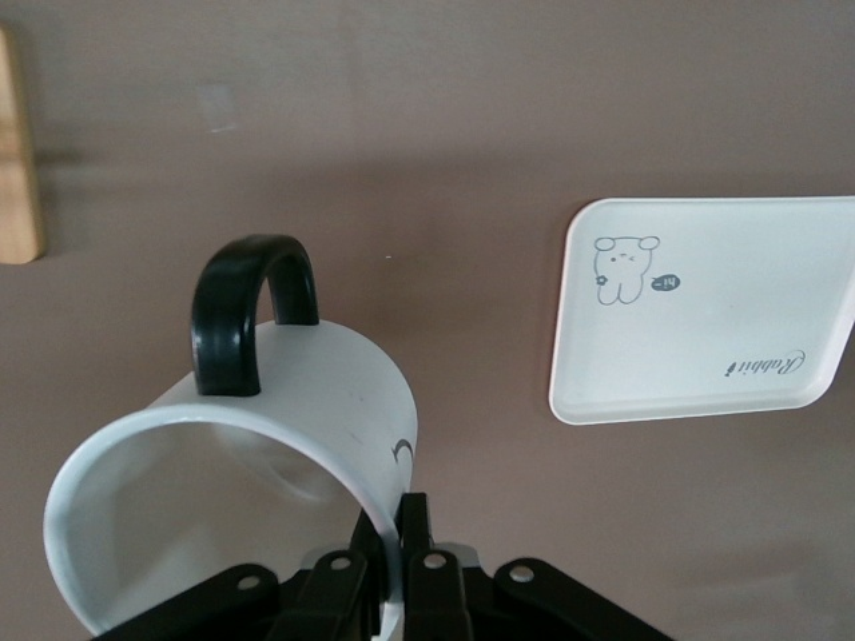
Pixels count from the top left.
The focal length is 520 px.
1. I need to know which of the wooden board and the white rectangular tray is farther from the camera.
the white rectangular tray
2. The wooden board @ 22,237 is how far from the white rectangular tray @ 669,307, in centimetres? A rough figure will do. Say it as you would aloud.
fifty-three centimetres
